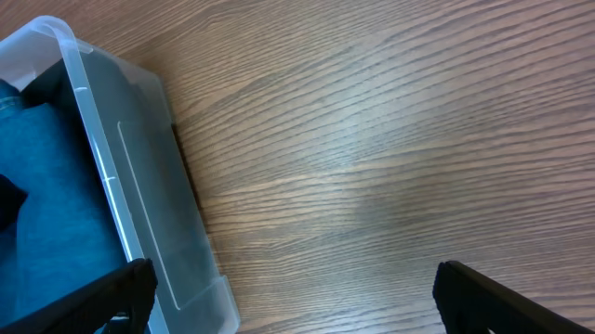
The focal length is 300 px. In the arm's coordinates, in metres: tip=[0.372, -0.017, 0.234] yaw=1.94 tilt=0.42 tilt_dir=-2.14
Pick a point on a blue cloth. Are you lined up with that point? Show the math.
Blue cloth: at (69, 249)
Spot straight below the gripper: (353, 178)
Offset right in the picture ≈ -0.245 m
Offset up in the picture ≈ -0.060 m
Picture right, in the arm's axes = (cos(yaw), sin(yaw)) = (cos(1.94), sin(1.94)) = (-0.361, 0.933)
Picture up, in the arm's axes = (-sin(yaw), cos(yaw)) = (-0.933, -0.361)
Move = offset right × picture right + offset up × picture up = -0.245 × (-0.361, 0.933) + (-0.060) × (-0.933, -0.361) = (0.144, -0.207) m
Target = tip + move = (0.372, -0.017) + (0.144, -0.207) = (0.516, -0.224) m
Distance to move = √(0.144² + (-0.207)²) = 0.252 m
Lined up (within 0.02 m)? 0.252 ≥ 0.02, so no
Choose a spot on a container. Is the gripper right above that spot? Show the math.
Container: at (118, 89)
Spot straight below the gripper: (353, 178)
Offset right in the picture ≈ -0.231 m
Offset up in the picture ≈ 0.093 m
Picture right, in the arm's axes = (cos(yaw), sin(yaw)) = (cos(1.94), sin(1.94)) = (-0.361, 0.933)
Picture up, in the arm's axes = (-sin(yaw), cos(yaw)) = (-0.933, -0.361)
Move = offset right × picture right + offset up × picture up = -0.231 × (-0.361, 0.933) + 0.093 × (-0.933, -0.361) = (-0.003, -0.249) m
Target = tip + move = (0.372, -0.017) + (-0.003, -0.249) = (0.369, -0.266) m
Distance to move = √((-0.003)² + (-0.249)²) = 0.249 m
Lined up (within 0.02 m)? 0.249 ≥ 0.02, so no
